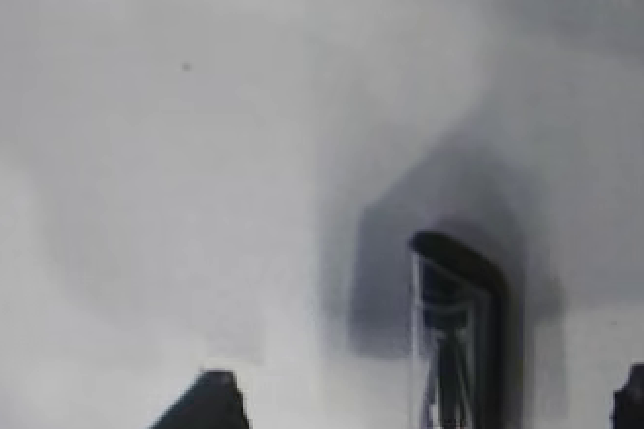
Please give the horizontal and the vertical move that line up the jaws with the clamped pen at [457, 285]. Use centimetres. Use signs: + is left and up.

(-0.5, +1.0)

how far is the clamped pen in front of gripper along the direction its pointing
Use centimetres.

1.0

